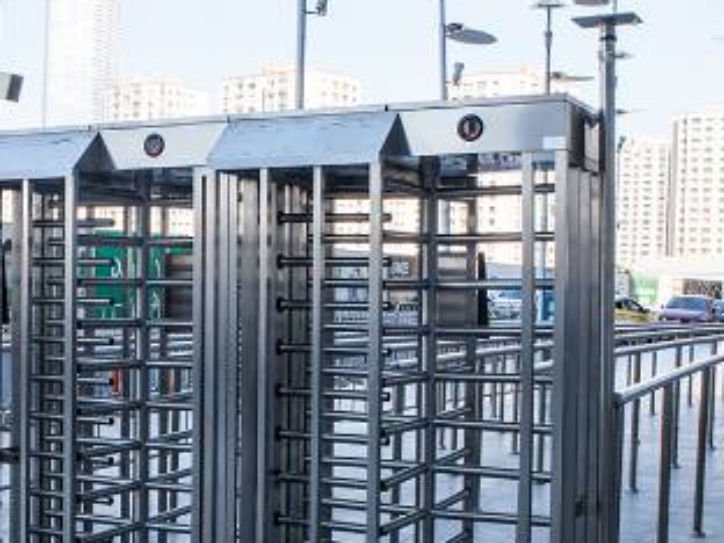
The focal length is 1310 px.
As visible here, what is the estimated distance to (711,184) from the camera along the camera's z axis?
82526 millimetres

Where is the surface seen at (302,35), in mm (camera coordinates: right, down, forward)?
(-642, -2490, 14058)

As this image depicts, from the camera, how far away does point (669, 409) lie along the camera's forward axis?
7.61 m

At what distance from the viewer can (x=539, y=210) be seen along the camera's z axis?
20.3ft

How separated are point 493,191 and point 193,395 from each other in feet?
5.44

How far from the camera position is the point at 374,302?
547cm

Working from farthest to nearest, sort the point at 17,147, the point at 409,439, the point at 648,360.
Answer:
the point at 648,360
the point at 409,439
the point at 17,147

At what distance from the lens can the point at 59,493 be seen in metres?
6.66

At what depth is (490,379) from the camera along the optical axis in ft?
18.6

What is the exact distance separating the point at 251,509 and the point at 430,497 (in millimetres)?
866

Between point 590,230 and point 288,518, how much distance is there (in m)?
1.90

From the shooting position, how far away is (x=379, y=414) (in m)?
5.53

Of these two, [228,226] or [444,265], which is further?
[444,265]

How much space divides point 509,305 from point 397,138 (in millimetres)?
25016

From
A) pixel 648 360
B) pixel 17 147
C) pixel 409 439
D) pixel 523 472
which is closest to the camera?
pixel 523 472

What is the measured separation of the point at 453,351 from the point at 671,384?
4.40ft

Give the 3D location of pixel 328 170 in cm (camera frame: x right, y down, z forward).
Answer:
(-16, -46, 608)

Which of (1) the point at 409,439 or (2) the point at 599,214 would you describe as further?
(1) the point at 409,439

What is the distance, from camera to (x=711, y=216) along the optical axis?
8338 centimetres

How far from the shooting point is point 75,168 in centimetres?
632

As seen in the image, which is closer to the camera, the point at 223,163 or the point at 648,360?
the point at 223,163

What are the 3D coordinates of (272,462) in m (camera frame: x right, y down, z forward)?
(-0.42, 0.90, 6.15)

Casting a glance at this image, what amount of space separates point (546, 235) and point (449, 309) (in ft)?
2.86
